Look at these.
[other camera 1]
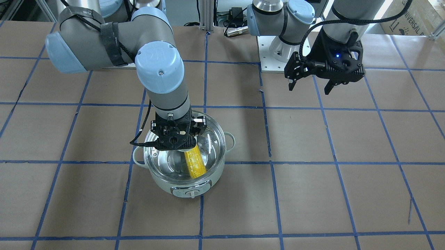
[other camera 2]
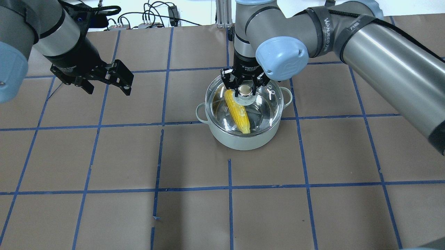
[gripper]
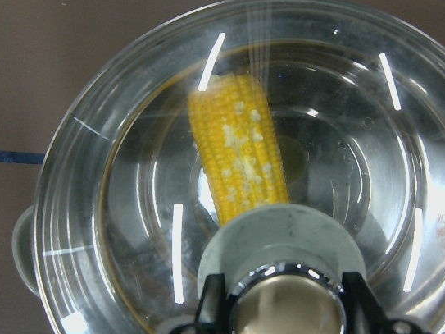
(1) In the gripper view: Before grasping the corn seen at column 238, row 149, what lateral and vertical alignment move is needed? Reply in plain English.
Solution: Shift 2.3 centimetres left and 5.7 centimetres up.
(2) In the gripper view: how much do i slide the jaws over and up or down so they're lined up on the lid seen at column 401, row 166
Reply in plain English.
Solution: Shift it 8.6 centimetres right and 4.3 centimetres up.
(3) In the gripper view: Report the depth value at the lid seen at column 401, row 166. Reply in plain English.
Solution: Maybe 25.5 centimetres.
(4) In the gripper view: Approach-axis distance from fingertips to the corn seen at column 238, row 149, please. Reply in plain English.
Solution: It's 7.5 centimetres.
